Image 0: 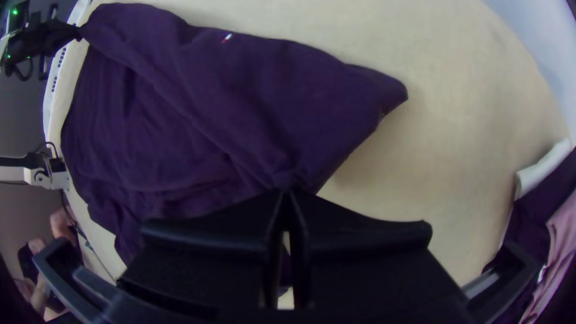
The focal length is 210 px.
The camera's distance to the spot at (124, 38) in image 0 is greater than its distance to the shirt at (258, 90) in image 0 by 1.9 inches.
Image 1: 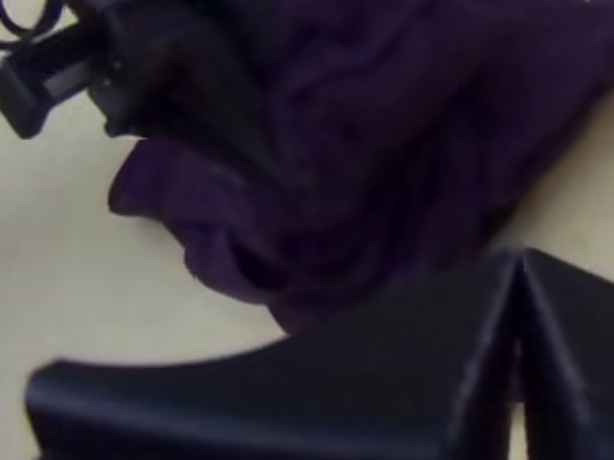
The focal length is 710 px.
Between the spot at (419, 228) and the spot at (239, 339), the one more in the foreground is the spot at (419, 228).
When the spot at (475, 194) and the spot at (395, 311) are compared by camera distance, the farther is the spot at (475, 194).
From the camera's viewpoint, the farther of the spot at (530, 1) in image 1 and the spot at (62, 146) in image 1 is the spot at (62, 146) in image 1.
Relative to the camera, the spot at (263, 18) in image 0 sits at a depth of 6.8 inches.
